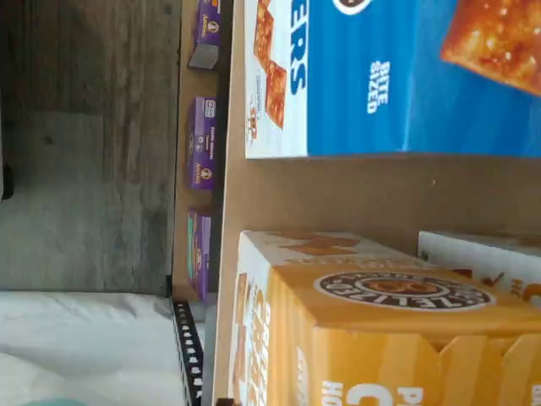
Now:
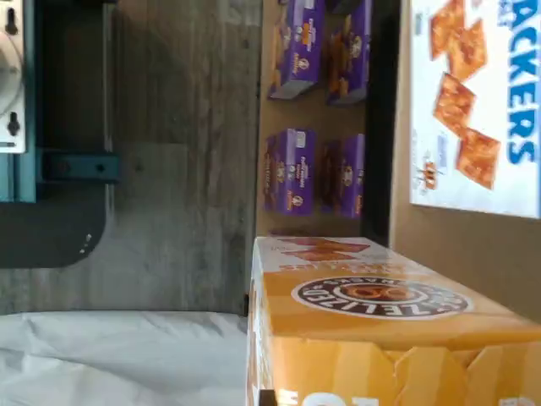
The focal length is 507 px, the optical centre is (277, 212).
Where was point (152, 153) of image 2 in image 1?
[64, 124]
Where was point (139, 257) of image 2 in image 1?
[49, 235]
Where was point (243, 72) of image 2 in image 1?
[165, 40]
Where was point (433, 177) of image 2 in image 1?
[254, 124]
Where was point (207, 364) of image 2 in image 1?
[121, 348]
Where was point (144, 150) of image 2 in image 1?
[54, 120]
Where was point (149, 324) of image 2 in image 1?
[58, 305]
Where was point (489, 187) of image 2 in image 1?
[281, 127]
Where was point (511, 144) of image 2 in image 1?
[292, 70]
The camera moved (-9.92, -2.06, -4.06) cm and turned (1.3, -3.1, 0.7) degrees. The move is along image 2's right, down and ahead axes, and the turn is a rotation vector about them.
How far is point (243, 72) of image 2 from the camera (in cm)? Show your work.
In image 1: (165, 40)
Lens distortion: small
Without the rotation = (165, 40) rotated by (-1.3, 3.1, -0.7) degrees = (192, 56)
Disparity in x = 192 - 243 = -51 px
Pixels from centre = 192 - 277 = -85 px
Depth = (focal length · move right - pixels from centre · move ahead) / disparity = (507 · (-9.92) - (-85) · (-4.06)) / (-51) = (-5029.44 - 345.1) / (-51) = -5374.54 / (-51) = 105.4 cm
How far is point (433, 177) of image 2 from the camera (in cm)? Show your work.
In image 1: (254, 124)
Lens distortion: small
Without the rotation = (254, 124) rotated by (-1.3, 3.1, -0.7) degrees = (280, 136)
Disparity in x = 280 - 433 = -153 px
Pixels from centre = 280 - 277 = 3 px
Depth = (focal length · move right - pixels from centre · move ahead) / disparity = (507 · (-9.92) - 3 · (-4.06)) / (-153) = (-5029.44 - (-12.18)) / (-153) = -5017.26 / (-153) = 32.8 cm
